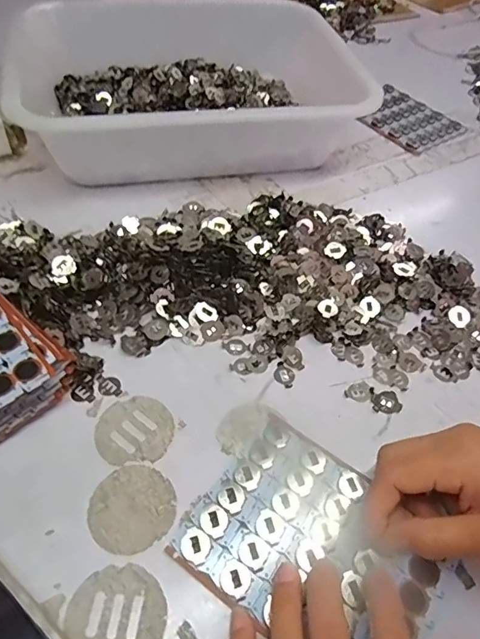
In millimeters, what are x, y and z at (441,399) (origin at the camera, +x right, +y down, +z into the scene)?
(160, 64, 360)

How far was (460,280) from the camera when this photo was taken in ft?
1.415

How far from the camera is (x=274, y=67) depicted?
0.681 meters

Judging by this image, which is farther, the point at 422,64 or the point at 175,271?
the point at 422,64

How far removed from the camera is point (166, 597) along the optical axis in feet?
0.862

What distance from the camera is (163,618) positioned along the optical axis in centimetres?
25.6

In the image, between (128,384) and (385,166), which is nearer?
(128,384)

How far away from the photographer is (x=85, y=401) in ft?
1.106

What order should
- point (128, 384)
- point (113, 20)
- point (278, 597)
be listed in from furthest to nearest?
point (113, 20) > point (128, 384) > point (278, 597)

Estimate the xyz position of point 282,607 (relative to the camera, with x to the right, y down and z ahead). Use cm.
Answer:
(2.3, 15.7, 24.7)

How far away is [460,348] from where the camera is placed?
1.277ft

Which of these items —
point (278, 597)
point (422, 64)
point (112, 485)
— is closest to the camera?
point (278, 597)

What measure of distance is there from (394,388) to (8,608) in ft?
0.953

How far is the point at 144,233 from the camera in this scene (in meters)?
0.431

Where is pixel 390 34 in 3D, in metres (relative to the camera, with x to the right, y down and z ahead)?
(0.268, -0.508, 0.824)

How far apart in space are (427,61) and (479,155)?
0.965 ft

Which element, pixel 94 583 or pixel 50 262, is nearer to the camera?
pixel 94 583

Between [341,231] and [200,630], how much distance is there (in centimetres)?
35.4

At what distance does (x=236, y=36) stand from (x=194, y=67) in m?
0.101

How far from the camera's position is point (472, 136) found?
0.628 metres

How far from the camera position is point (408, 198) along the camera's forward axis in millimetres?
526

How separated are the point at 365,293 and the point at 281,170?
0.651 ft

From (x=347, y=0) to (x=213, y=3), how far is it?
398 millimetres
